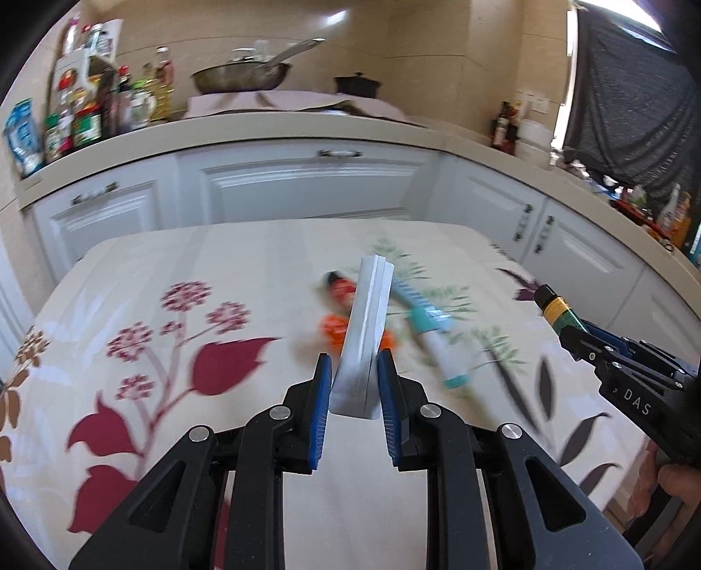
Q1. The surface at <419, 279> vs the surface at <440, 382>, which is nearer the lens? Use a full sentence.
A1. Of the surface at <419, 279> and the surface at <440, 382>, the lower depth value goes to the surface at <440, 382>.

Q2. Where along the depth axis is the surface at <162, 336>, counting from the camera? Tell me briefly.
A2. The surface at <162, 336> is at a depth of 0.202 m.

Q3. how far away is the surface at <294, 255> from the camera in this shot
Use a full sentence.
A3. The z-distance from the camera to the surface at <294, 255> is 0.338 m.

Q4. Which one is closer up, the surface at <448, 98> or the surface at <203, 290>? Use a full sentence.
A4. Between the surface at <448, 98> and the surface at <203, 290>, the one closer to the camera is the surface at <203, 290>.

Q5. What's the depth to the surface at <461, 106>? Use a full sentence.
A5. The camera sees the surface at <461, 106> at a depth of 0.788 m.

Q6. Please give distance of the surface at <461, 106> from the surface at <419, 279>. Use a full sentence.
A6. Going straight from the surface at <461, 106> to the surface at <419, 279> covers 0.900 m.

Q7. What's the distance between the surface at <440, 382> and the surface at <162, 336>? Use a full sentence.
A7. The distance of the surface at <440, 382> from the surface at <162, 336> is about 0.254 m.

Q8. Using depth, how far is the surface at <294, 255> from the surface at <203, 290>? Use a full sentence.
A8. Going straight from the surface at <294, 255> to the surface at <203, 290> covers 0.125 m.

